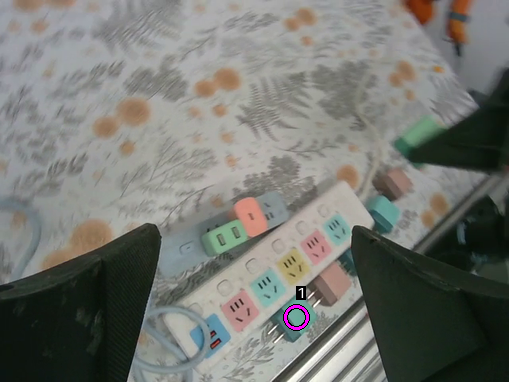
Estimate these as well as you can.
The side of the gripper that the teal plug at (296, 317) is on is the right.
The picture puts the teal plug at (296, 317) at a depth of 37.5 cm.
